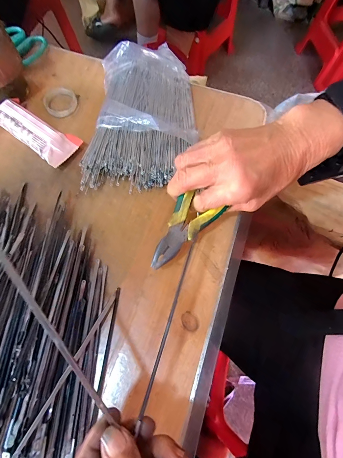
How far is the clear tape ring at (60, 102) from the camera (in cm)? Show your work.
Edge pixels: (43, 102), (78, 102)
Actual size ≈ 5.2 cm
Apparent size = 78 − 43 = 35 px
Focal length ≈ 250 px
Depth = focal length × actual size / apparent size = 250 × 5.2 / 35 = 37.1 cm
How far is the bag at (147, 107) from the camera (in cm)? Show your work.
Edge pixels: (139, 45), (139, 191)
Actual size ≈ 20.1 cm
Apparent size = 191 − 45 = 146 px
Depth = focal length × actual size / apparent size = 250 × 20.1 / 146 = 34.4 cm
